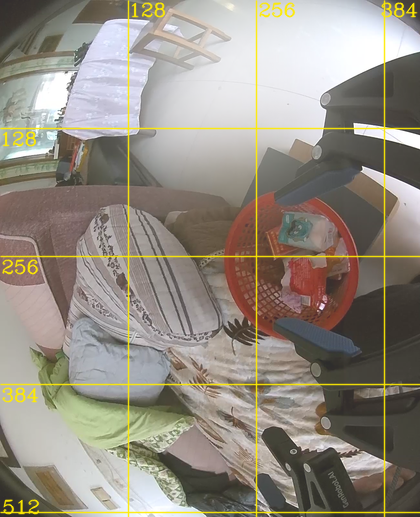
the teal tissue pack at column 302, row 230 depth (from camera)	28 cm.
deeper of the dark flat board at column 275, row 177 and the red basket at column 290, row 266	The dark flat board.
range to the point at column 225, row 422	43 cm.
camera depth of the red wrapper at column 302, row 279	30 cm.
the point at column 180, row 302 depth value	31 cm.
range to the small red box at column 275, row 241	33 cm.
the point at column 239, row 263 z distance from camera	34 cm.
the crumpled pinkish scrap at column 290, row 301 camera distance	31 cm.
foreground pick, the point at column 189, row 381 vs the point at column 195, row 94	The point at column 189, row 381.
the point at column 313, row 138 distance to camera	55 cm.
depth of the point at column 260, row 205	27 cm.
